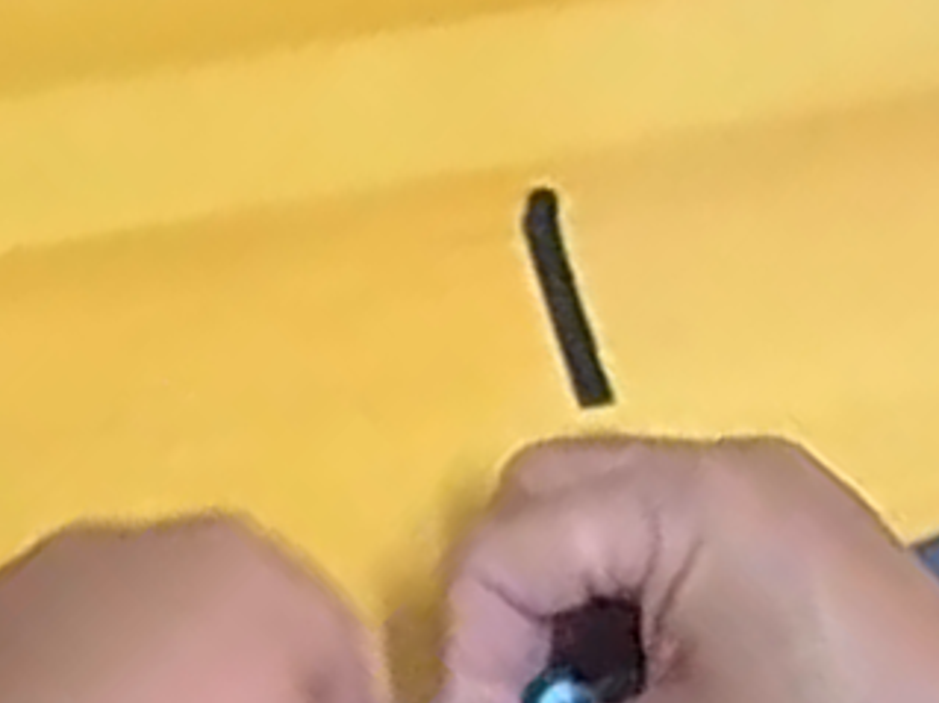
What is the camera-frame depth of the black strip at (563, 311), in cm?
52.5
